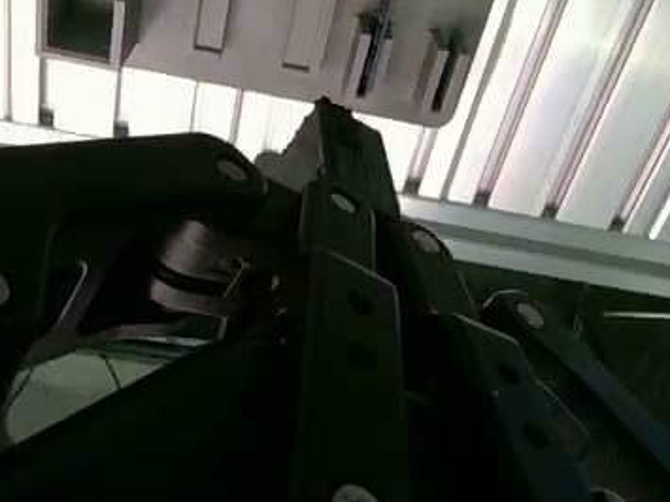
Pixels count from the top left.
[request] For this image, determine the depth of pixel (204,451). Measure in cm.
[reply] The camera is 7.5 centimetres from pixel (204,451).
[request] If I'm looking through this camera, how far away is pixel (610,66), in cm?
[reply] About 37.1 centimetres from the camera.
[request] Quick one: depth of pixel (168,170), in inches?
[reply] Pixel (168,170) sits about 4.2 inches away.
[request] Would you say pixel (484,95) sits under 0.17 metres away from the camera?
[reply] no
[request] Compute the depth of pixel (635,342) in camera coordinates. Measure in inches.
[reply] Somewhere near 57.6 inches.
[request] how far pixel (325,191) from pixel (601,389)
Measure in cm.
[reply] About 5.3 centimetres apart.
